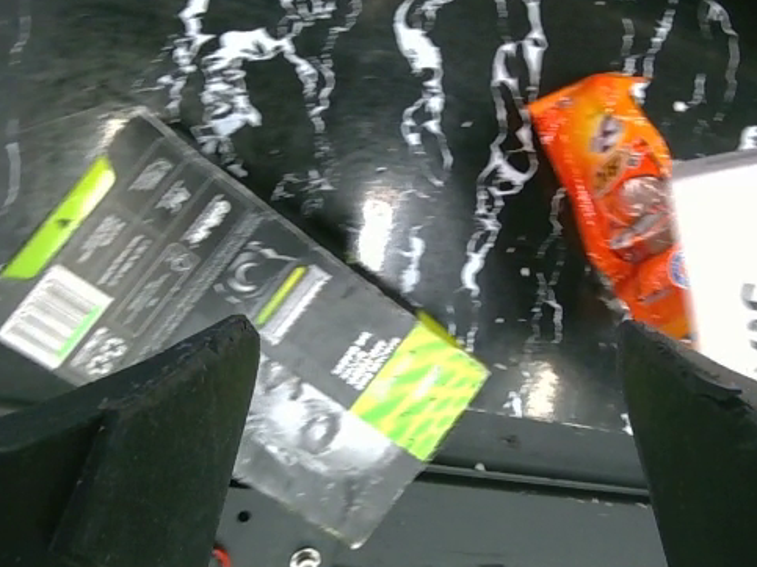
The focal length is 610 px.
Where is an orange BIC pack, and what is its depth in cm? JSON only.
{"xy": [608, 154], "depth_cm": 32.3}
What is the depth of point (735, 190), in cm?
17.8
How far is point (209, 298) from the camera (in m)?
0.234
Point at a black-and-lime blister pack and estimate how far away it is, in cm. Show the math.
Pixel: (155, 248)
Edges: (50, 214), (416, 473)
Size in the image = sqrt((416 - 50)^2 + (473 - 214)^2) = 448 px
True size: about 17.8 cm
Distance from the camera = focal length * true size / size in the image = 610 * 17.8 / 448 = 24.2 cm
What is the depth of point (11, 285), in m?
0.213
